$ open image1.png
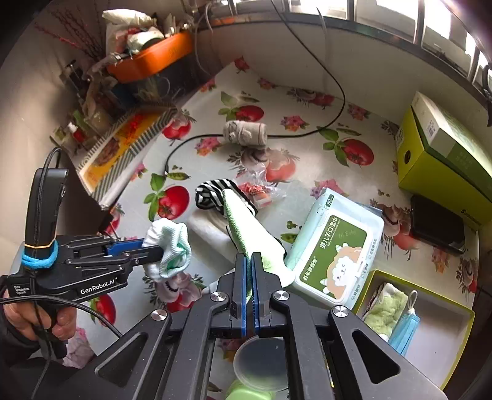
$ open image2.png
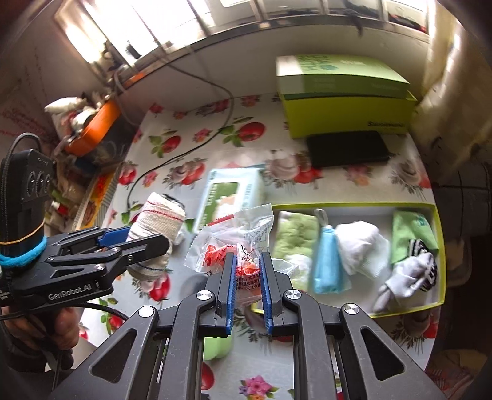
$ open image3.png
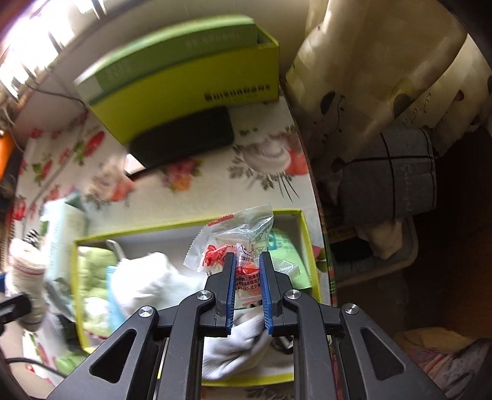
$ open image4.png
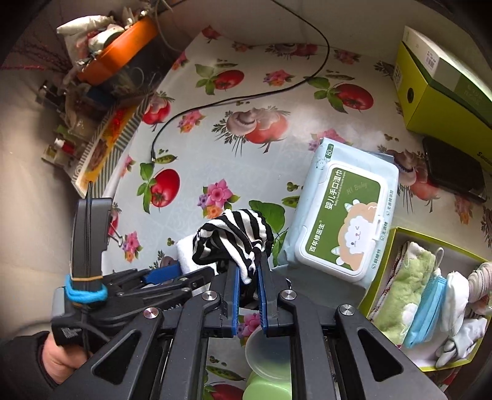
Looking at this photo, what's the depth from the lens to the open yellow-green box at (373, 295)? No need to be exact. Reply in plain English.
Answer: The z-distance from the camera to the open yellow-green box at (373, 295) is 14 centimetres.
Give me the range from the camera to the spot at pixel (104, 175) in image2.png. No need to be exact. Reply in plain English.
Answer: The range from the camera to the spot at pixel (104, 175) in image2.png is 60 centimetres.
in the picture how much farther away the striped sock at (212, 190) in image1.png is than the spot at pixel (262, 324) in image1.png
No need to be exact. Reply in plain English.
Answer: From the camera, the striped sock at (212, 190) in image1.png is more distant than the spot at pixel (262, 324) in image1.png by 20 centimetres.
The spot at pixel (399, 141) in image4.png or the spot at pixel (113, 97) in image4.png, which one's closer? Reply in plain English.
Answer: Looking at the spot at pixel (113, 97) in image4.png and the spot at pixel (399, 141) in image4.png, what sits nearer the lens is the spot at pixel (399, 141) in image4.png.
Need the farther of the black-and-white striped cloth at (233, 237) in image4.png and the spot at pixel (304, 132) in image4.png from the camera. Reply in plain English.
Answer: Between the spot at pixel (304, 132) in image4.png and the black-and-white striped cloth at (233, 237) in image4.png, the one that lies farther from the camera is the spot at pixel (304, 132) in image4.png.
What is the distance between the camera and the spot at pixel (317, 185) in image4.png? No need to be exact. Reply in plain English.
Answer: Measured from the camera, the spot at pixel (317, 185) in image4.png is 16 centimetres away.
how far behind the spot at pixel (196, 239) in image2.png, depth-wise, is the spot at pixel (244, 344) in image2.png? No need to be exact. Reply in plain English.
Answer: With the spot at pixel (196, 239) in image2.png set to zero depth, the spot at pixel (244, 344) in image2.png sits at 9 centimetres.
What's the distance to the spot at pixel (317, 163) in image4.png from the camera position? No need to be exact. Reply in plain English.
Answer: Seen from the camera, the spot at pixel (317, 163) in image4.png lies at a depth of 17 centimetres.
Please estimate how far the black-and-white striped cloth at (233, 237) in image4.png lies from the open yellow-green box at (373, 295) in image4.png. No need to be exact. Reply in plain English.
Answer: A straight line from the black-and-white striped cloth at (233, 237) in image4.png to the open yellow-green box at (373, 295) in image4.png would be 15 centimetres long.
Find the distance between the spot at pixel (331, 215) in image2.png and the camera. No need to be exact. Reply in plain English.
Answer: The depth of the spot at pixel (331, 215) in image2.png is 25 centimetres.
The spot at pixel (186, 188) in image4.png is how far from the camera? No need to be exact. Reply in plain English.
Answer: Along the camera's viewing axis, the spot at pixel (186, 188) in image4.png is 27 centimetres out.
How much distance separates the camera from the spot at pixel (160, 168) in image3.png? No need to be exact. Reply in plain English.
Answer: By my estimate, the spot at pixel (160, 168) in image3.png is 23 centimetres from the camera.
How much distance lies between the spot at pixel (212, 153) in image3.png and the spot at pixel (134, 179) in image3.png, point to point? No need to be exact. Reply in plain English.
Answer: distance from the spot at pixel (212, 153) in image3.png to the spot at pixel (134, 179) in image3.png is roughly 12 centimetres
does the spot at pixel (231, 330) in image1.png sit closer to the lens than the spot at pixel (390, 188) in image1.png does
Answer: yep
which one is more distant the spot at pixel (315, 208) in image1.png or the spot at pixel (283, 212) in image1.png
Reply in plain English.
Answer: Out of the spot at pixel (315, 208) in image1.png and the spot at pixel (283, 212) in image1.png, the one further from the camera is the spot at pixel (283, 212) in image1.png.
